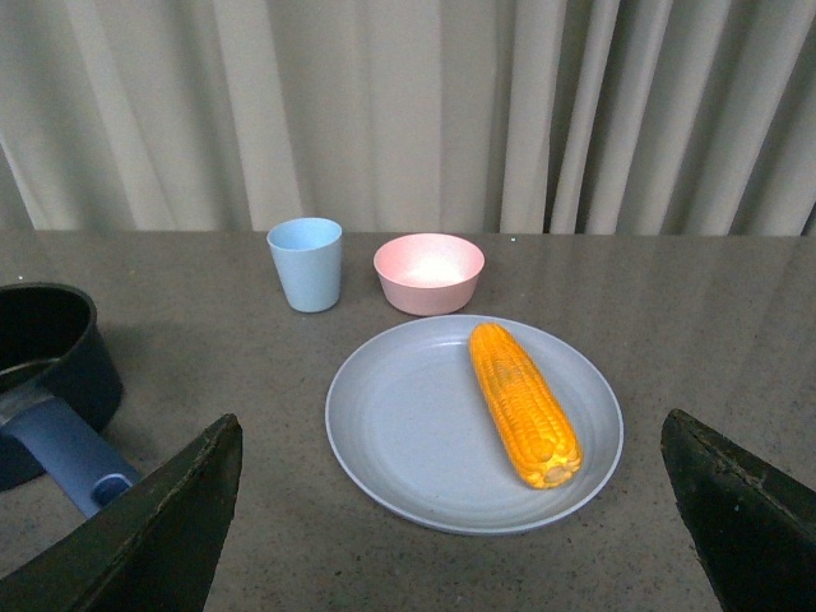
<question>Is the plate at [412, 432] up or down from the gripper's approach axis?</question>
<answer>down</answer>
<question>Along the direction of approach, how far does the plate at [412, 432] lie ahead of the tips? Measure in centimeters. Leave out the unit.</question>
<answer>22.3</answer>
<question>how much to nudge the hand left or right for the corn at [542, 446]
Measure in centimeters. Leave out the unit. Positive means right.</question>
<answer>7.9</answer>
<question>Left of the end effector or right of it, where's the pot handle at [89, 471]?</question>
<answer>left</answer>
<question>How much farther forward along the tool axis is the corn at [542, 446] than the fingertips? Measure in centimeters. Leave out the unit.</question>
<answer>16.8</answer>
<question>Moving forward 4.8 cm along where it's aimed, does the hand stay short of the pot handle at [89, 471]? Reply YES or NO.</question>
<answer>YES</answer>
